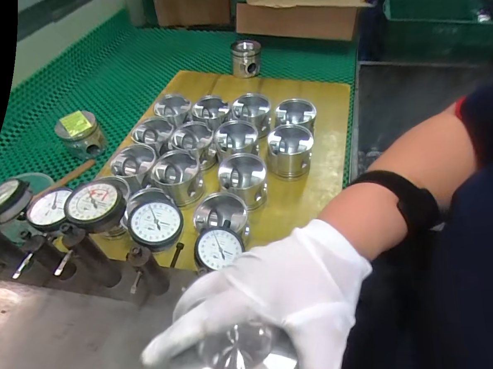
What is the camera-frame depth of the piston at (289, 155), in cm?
62.7
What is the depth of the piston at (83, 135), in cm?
72.1
